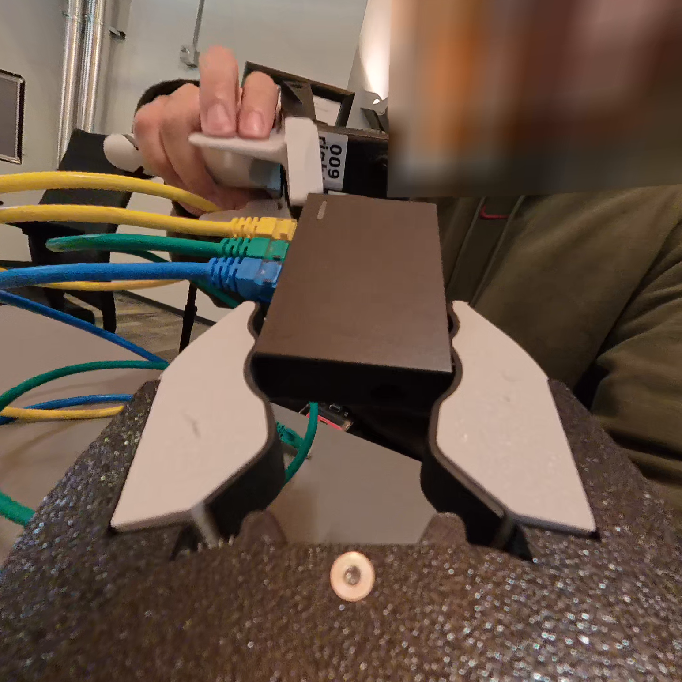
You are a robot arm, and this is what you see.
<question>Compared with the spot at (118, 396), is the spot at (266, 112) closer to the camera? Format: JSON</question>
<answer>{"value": true}</answer>
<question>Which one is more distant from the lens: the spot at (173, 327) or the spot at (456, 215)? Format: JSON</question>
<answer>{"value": "spot at (173, 327)"}</answer>
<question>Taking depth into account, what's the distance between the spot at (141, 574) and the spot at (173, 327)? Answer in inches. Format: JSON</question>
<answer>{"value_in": 120.5}</answer>
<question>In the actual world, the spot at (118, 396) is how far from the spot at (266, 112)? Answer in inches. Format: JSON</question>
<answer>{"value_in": 10.2}</answer>
